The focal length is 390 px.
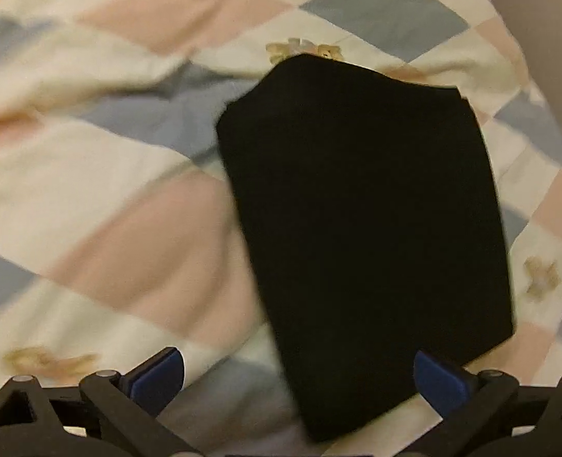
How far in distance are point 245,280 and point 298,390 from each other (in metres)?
0.084

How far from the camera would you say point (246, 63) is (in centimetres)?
34.7

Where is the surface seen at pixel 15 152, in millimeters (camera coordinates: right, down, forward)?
(-209, -64, 247)

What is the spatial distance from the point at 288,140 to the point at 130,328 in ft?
0.566

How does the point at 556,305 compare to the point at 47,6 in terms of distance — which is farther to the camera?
the point at 556,305

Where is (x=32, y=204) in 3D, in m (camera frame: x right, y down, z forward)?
(-0.178, -0.020, 0.235)

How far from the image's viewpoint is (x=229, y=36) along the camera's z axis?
0.353 meters

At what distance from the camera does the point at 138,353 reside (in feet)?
0.728

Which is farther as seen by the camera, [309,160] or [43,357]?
[309,160]

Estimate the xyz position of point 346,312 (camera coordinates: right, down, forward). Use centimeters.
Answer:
(4.7, 6.0, 26.9)

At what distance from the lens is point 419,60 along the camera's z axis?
40.6cm

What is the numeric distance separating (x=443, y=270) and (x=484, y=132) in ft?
0.734

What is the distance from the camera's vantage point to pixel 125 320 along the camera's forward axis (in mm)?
224

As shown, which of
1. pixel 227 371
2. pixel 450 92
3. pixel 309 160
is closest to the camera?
pixel 227 371

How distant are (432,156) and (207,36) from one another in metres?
0.241

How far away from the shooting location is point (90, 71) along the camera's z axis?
0.939ft

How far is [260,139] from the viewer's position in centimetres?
28.4

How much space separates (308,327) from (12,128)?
28.4cm

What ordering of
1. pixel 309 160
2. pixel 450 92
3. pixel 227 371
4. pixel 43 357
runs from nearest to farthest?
1. pixel 43 357
2. pixel 227 371
3. pixel 309 160
4. pixel 450 92

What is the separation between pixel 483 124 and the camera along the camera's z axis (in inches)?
16.70

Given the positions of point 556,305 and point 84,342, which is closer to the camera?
point 84,342

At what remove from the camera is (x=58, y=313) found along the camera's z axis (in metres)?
0.212

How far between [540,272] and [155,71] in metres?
0.459
